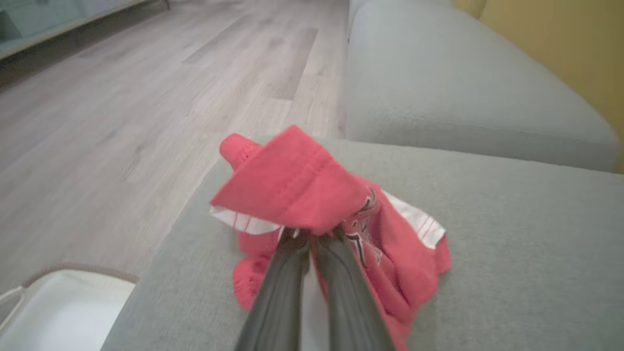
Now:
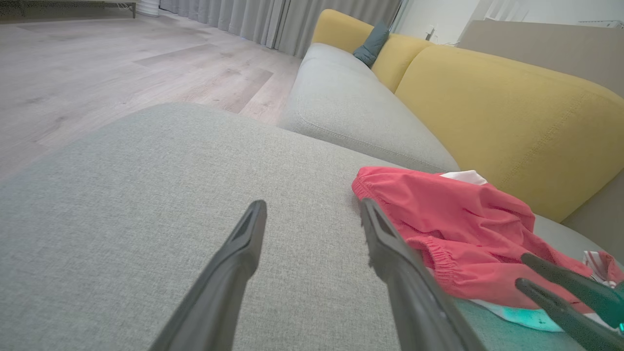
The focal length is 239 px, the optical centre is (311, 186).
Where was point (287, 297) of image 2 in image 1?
out of view
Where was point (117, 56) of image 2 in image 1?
[166, 61]
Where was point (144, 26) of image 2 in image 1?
[180, 16]
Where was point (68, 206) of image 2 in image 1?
out of view
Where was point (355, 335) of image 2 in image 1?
out of view
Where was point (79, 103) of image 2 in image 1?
[149, 127]
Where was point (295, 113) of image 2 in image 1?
[378, 103]
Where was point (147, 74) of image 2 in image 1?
[198, 74]
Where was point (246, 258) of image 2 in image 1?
on the gripper
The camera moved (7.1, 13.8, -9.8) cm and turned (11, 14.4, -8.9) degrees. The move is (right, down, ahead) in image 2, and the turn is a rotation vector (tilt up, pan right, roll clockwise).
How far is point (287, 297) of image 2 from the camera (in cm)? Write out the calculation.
Same point in image 1: out of view, so can't triangulate
Depth by eye ≈ 18.5 cm
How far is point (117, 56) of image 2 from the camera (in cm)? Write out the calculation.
Same point in image 1: (166, 61)
Lens distortion: too large to triangulate
Depth by eye ≈ 136.8 cm
